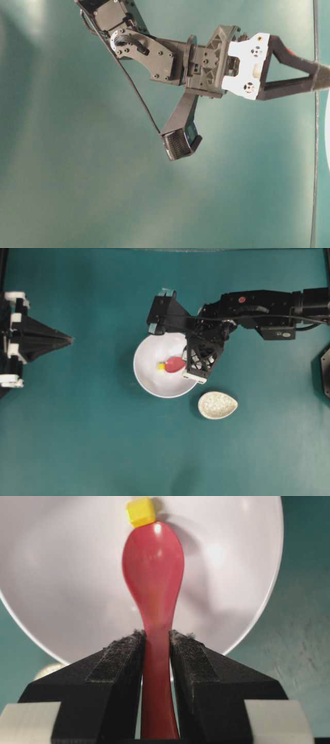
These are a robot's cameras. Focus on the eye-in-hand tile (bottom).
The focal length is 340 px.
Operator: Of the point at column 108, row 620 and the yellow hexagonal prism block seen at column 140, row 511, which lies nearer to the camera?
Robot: The yellow hexagonal prism block seen at column 140, row 511
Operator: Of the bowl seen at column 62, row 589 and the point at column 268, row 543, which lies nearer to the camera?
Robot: The point at column 268, row 543
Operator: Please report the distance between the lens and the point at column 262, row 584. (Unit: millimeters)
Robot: About 174 millimeters
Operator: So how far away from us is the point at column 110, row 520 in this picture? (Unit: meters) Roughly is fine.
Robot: About 0.22 meters
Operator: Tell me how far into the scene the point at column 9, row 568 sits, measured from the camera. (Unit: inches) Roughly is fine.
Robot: About 7 inches
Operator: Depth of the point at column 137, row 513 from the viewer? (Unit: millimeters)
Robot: About 194 millimeters
